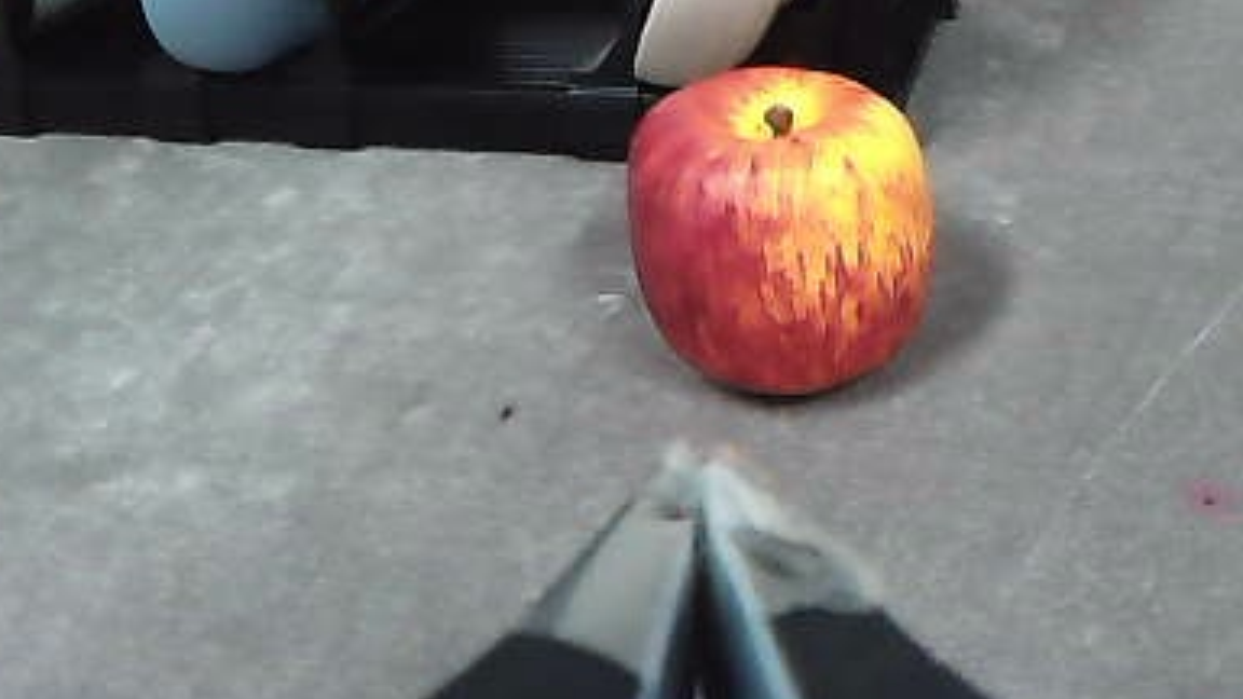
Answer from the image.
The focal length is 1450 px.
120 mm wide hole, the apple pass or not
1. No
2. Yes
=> 2.
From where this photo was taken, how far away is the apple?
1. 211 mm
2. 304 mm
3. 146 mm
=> 2.
